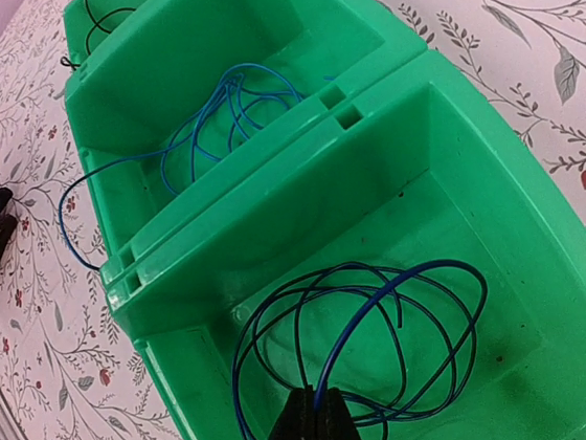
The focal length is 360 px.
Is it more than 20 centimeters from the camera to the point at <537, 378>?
no
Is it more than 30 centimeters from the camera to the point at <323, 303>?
no
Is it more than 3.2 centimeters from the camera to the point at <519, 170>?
yes
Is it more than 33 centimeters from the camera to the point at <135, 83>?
no
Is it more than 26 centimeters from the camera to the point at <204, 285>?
no
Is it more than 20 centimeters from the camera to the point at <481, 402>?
no
